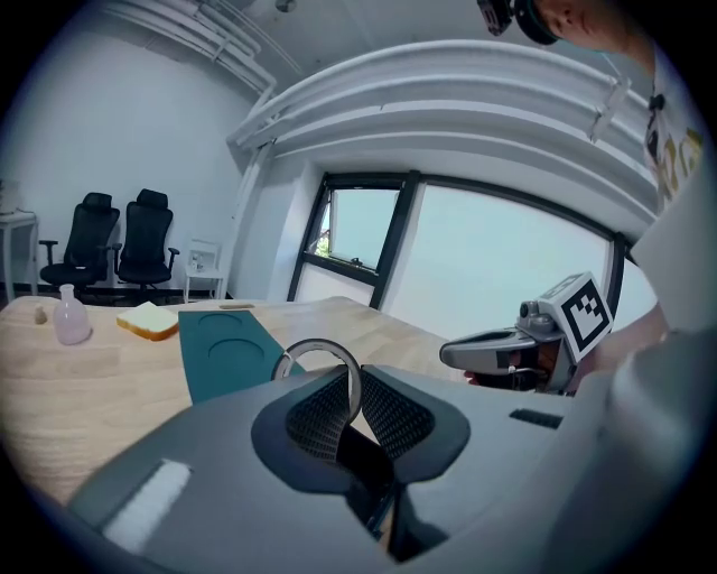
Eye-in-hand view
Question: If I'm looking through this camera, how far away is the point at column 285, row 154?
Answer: 61.1 inches.

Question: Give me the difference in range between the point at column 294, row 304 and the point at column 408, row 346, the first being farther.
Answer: 4.2 inches.

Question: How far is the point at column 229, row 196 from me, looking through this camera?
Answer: 66.3 inches.

